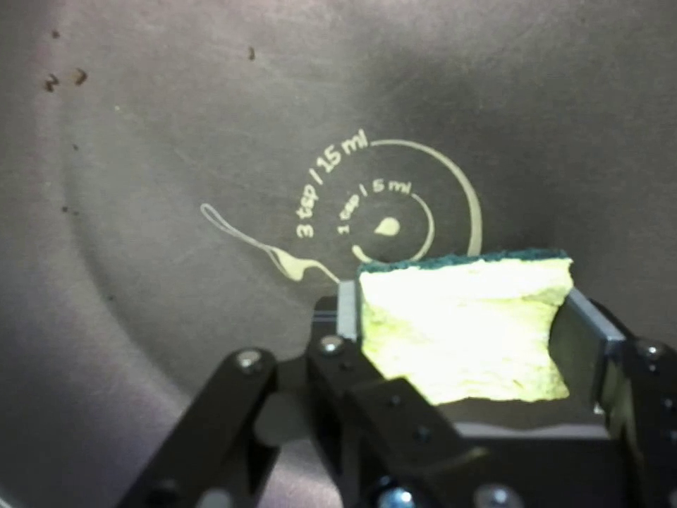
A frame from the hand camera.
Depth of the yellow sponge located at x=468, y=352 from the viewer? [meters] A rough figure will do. 0.15
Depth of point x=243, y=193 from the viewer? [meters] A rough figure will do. 0.18
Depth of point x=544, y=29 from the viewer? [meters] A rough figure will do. 0.14
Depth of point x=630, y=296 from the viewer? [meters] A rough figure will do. 0.17
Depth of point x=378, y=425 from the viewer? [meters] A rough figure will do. 0.09
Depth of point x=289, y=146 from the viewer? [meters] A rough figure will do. 0.17
